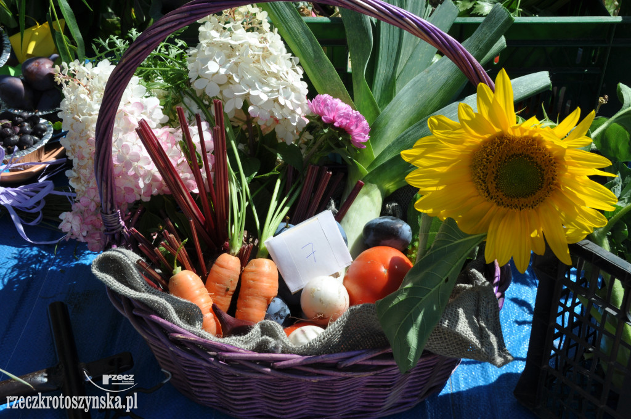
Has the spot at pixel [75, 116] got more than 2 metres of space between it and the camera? no
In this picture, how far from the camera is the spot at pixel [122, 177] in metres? The camera is separated from the spot at pixel [122, 177] by 0.939 metres.
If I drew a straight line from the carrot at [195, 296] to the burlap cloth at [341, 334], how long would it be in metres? Measured in 3D, the distance from the carrot at [195, 296] to the burlap cloth at [341, 334] is 0.178 metres.
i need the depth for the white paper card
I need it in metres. Looking through the camera, the white paper card is about 0.929 metres away.
